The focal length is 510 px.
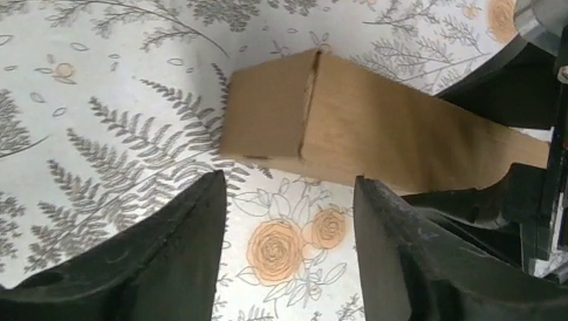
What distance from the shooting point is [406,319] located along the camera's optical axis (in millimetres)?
78

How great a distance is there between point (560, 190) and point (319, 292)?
0.19 metres

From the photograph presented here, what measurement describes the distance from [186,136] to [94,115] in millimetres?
51

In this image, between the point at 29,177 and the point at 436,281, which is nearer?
the point at 436,281

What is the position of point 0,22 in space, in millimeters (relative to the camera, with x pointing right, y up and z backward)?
(-137, 66, -241)

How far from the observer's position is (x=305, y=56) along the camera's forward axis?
227 mm

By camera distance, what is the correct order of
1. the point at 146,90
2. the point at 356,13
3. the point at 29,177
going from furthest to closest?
the point at 356,13 > the point at 146,90 > the point at 29,177

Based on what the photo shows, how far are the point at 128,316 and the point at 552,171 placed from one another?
159 mm

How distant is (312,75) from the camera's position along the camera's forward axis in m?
0.22

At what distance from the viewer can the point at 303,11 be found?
12.85 inches

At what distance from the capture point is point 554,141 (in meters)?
0.18

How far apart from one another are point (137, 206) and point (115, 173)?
2.1 cm

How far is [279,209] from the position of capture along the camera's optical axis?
1.043ft

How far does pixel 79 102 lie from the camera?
25.9 cm

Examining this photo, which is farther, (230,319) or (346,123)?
(230,319)

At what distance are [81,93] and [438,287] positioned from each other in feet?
0.77

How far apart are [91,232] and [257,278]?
101 millimetres

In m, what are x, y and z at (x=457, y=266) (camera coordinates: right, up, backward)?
(0.028, -0.017, -0.081)

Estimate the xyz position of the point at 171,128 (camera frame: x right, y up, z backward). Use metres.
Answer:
(-0.063, 0.018, -0.284)

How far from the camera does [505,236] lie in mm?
236

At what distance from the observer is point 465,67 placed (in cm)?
40.4

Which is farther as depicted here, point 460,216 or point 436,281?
point 460,216

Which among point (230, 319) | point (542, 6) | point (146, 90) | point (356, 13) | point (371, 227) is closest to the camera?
point (371, 227)
